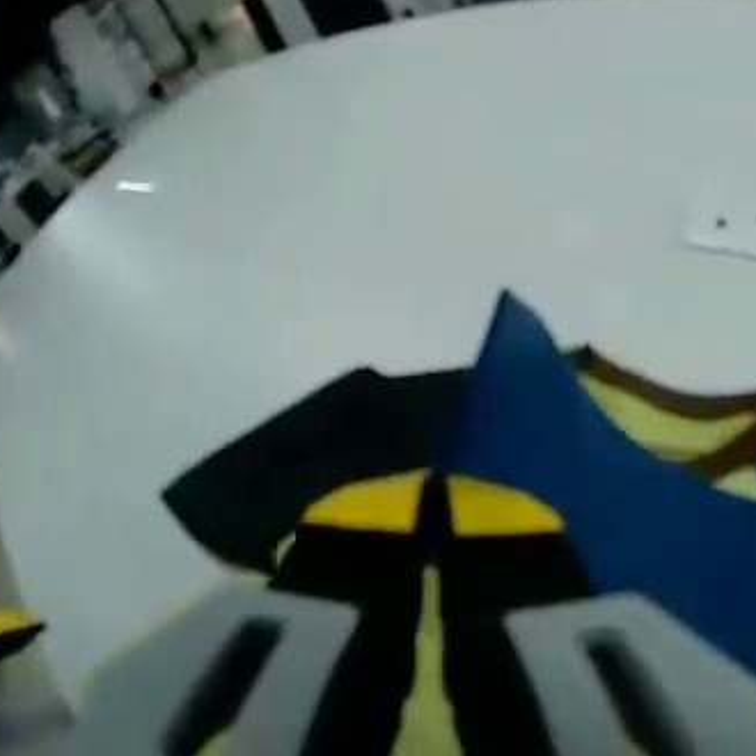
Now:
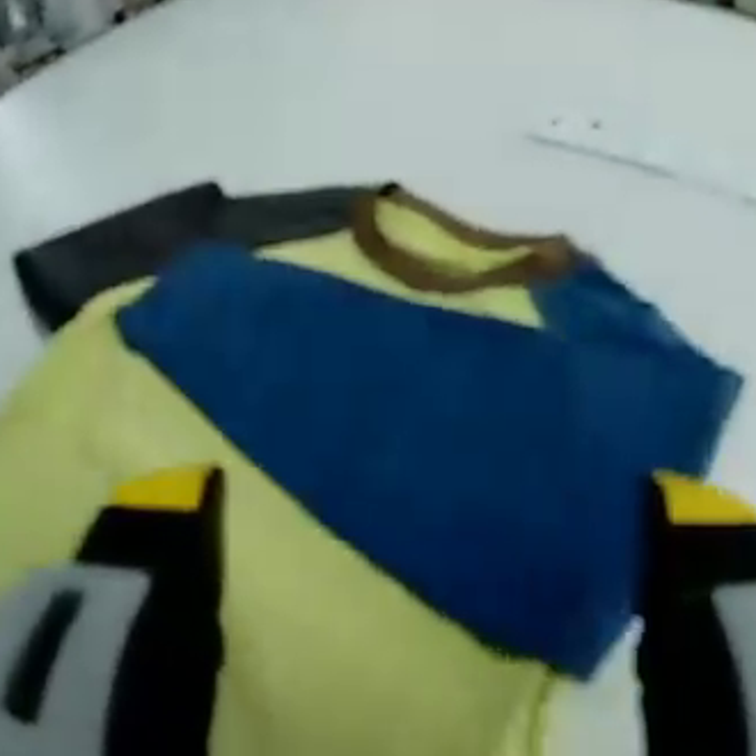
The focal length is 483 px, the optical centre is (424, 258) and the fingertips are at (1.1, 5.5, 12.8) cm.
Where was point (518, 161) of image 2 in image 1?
[673, 274]
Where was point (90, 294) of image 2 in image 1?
[276, 531]
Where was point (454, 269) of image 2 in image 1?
[689, 455]
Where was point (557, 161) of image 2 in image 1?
[714, 270]
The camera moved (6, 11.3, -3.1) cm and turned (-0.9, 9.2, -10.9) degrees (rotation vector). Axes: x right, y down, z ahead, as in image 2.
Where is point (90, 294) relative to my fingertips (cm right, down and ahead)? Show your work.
Match in image 1: (276, 531)
Lens distortion: too large to triangulate
Depth by eye ≈ 25.8 cm
Right of the camera ≈ -21.6 cm
Down from the camera ≈ 2.3 cm
Offset = (right, down, depth) - fingertips = (-21.6, 2.3, 25.8) - (1.1, 5.5, 12.8) = (-22.7, -3.2, 13.0) cm
Would the fingertips close on that exact spot? no
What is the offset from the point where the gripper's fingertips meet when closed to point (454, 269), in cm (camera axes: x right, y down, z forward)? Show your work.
Match in image 1: (689, 455)
Lens distortion: too large to triangulate
Depth by eye ≈ 26.0 cm
Right of the camera = (x - centre x) * depth / focal length = (454 - 424) * 26.0 / 483 = 1.6 cm
Down from the camera = (y - centre y) * depth / focal length = (269 - 258) * 26.0 / 483 = 0.6 cm
Offset = (right, down, depth) - fingertips = (1.6, 0.6, 26.0) - (1.1, 5.5, 12.8) = (0.5, -4.9, 13.2) cm
Would the fingertips close on that exact spot? no
